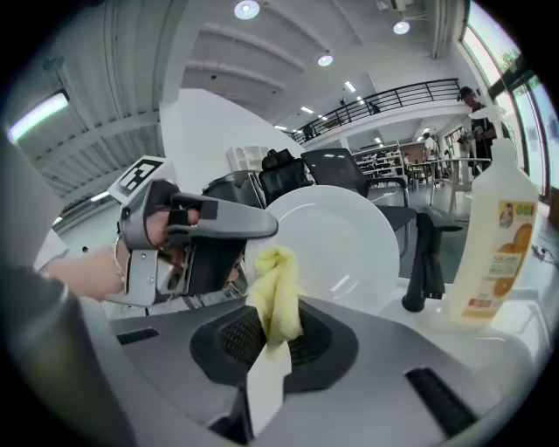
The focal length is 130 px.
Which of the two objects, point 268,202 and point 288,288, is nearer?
point 288,288

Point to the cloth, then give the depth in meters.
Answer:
(275,292), 0.083 meters

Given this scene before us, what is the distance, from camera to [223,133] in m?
2.151

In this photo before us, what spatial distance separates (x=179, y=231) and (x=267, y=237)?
0.280 feet

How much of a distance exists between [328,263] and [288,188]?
1.265 meters

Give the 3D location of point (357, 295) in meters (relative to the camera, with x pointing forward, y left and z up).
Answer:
(0.128, -0.089, -0.078)

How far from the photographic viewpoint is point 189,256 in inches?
4.72

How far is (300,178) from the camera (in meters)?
1.262

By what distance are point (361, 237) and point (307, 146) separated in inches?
251.88

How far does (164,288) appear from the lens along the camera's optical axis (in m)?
0.089

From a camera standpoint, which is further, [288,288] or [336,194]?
[336,194]

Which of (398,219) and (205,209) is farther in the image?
(398,219)

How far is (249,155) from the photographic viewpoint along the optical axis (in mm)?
2544

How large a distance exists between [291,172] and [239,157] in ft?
5.408

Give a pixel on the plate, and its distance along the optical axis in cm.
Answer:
[337, 240], 13.7 cm

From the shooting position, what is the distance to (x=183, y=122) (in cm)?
128.1

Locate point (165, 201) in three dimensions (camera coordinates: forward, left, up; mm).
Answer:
(104, 112, 26)

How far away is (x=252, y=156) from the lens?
8.549 ft

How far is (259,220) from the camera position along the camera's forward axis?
12.9 cm
